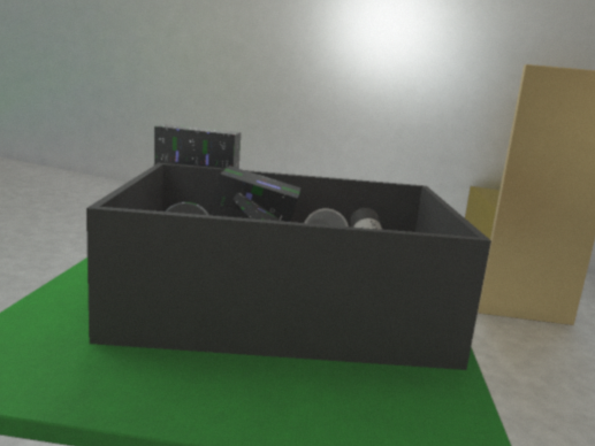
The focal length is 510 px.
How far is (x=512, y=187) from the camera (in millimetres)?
2422

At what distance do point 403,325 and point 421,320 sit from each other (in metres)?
0.03

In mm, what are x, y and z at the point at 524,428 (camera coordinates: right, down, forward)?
(774, 700, 1748)

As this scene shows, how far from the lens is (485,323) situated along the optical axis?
8.226ft

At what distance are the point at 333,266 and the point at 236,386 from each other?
0.729 feet

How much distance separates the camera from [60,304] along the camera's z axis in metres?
0.93

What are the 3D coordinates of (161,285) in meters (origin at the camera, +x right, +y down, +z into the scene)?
(-0.205, 0.095, 0.785)

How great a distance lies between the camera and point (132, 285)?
785 mm

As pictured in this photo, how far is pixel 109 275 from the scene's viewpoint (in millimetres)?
781

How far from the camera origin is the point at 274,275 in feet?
2.56

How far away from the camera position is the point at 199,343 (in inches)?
31.98

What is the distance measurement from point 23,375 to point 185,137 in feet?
2.00

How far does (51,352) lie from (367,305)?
0.48m

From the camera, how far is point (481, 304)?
2.59m

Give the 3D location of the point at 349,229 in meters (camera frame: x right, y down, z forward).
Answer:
(0.077, 0.009, 0.761)

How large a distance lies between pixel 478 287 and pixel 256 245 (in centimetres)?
34.7

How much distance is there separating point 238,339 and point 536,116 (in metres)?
2.04

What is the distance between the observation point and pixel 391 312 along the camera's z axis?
2.617 feet
